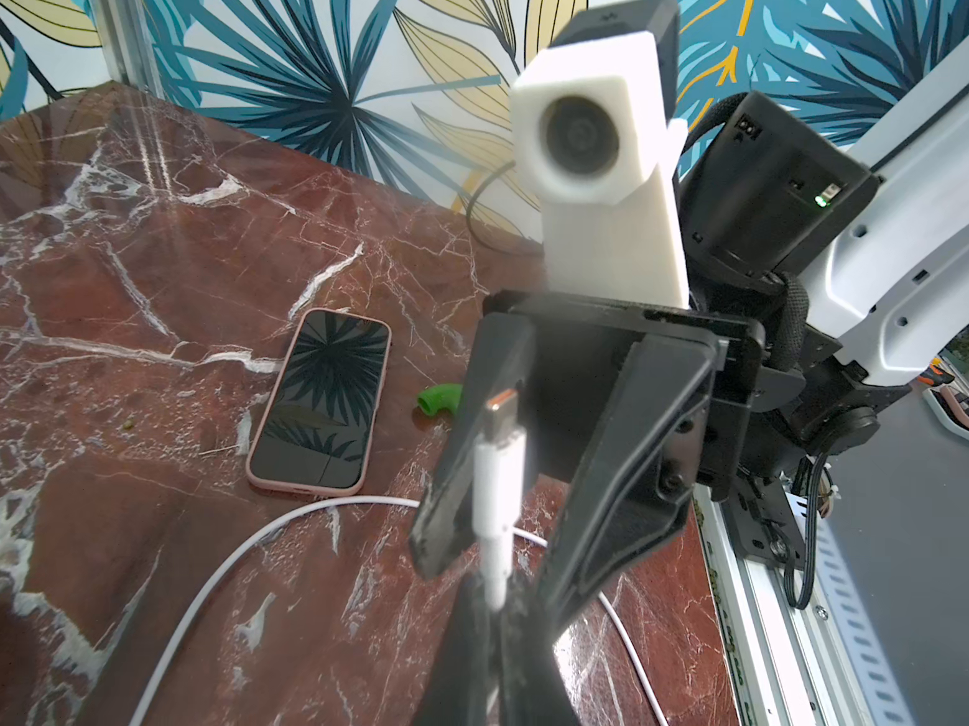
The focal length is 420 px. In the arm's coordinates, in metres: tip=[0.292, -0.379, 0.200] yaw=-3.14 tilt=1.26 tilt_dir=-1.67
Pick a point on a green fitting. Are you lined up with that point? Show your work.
Green fitting: pixel (440, 398)
Spot straight below the gripper: (388, 702)
Error right in the image ~ 0.009 m
Error up in the image ~ 0.178 m
Image right, in the arm's axes = (cos(yaw), sin(yaw)) = (cos(-3.14), sin(-3.14)) = (-1.000, -0.002)
Image up, in the arm's axes = (-sin(yaw), cos(yaw)) = (0.002, -1.000)
Move = error right * image right + error up * image up = 0.009 * (-1.000, -0.002) + 0.178 * (0.002, -1.000) = (-0.009, -0.178) m
Goal = tip + move = (0.292, -0.379) + (-0.009, -0.178) = (0.283, -0.557) m
Length of the move = sqrt((-0.009)**2 + (-0.178)**2) = 0.178 m
Lined up (within 0.02 m)? 0.178 >= 0.02, so no
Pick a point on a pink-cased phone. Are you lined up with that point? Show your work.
Pink-cased phone: pixel (258, 481)
Spot straight below the gripper: (388, 702)
Error right in the image ~ -0.099 m
Error up in the image ~ 0.098 m
Image right, in the arm's axes = (cos(yaw), sin(yaw)) = (cos(-3.14), sin(-3.14)) = (-1.000, -0.002)
Image up, in the arm's axes = (-sin(yaw), cos(yaw)) = (0.002, -1.000)
Move = error right * image right + error up * image up = -0.099 * (-1.000, -0.002) + 0.098 * (0.002, -1.000) = (0.099, -0.098) m
Goal = tip + move = (0.292, -0.379) + (0.099, -0.098) = (0.391, -0.477) m
Length of the move = sqrt(0.099**2 + (-0.098)**2) = 0.139 m
Lined up (within 0.02 m)? 0.139 >= 0.02, so no
